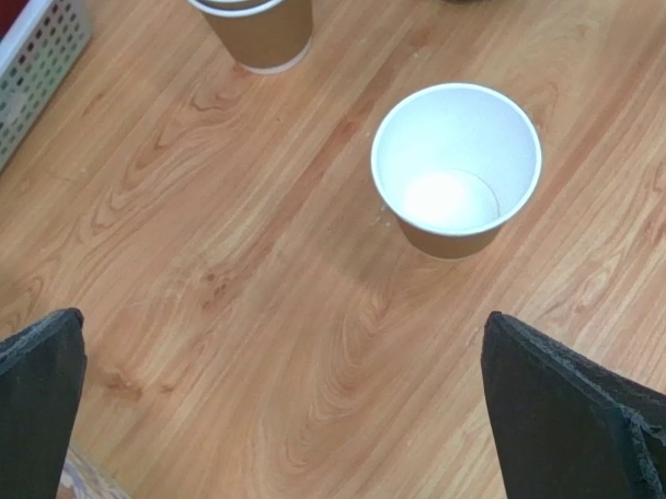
Query: How far off is the surface at 475,246 from whoever took this picture, in millimetres? Digits only.
Result: 418
Query: The surface at 462,157 from the surface at 483,266, distance, in millimetres? Digits only.
Result: 70
Query: does the surface at 92,473 sit closer to the lens than the surface at 580,138 does
(yes/no)
Result: Yes
Query: From the camera, how far is the surface at 483,266, in millimetres? Digits only.
Result: 457
Query: distance camera the surface at 572,454
[millimetres] Digits only.
Result: 105
Query: Is the surface at 554,66 less than 960 mm out from the lens? (yes/no)
Result: Yes
